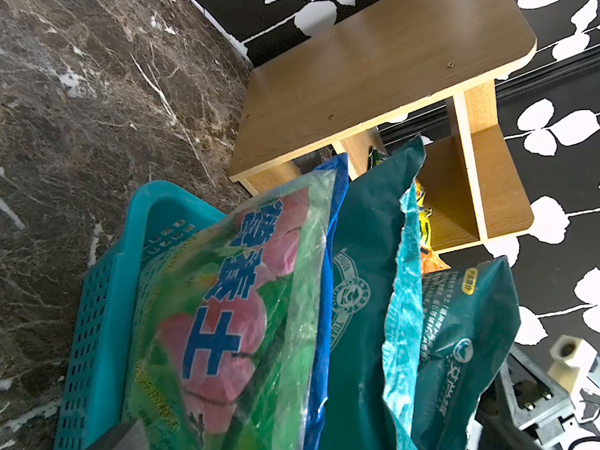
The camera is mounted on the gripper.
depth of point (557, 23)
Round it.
0.70 m
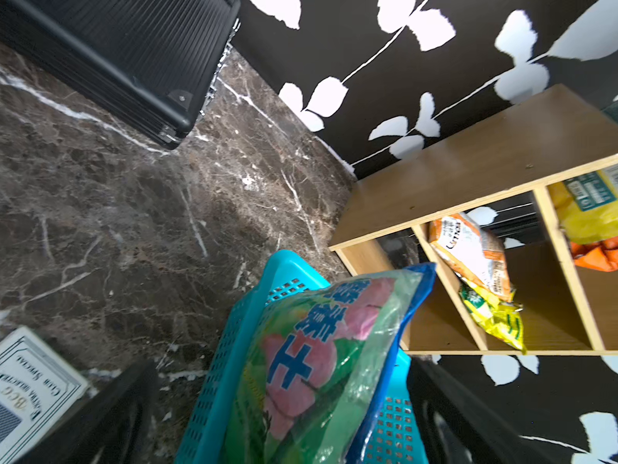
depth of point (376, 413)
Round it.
0.12 m
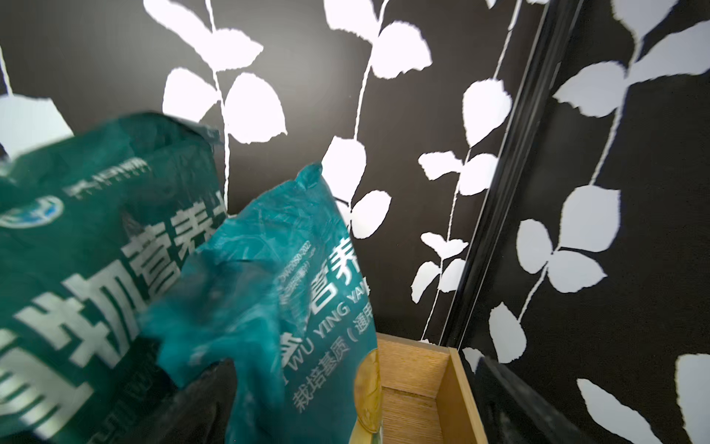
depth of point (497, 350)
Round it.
0.49 m
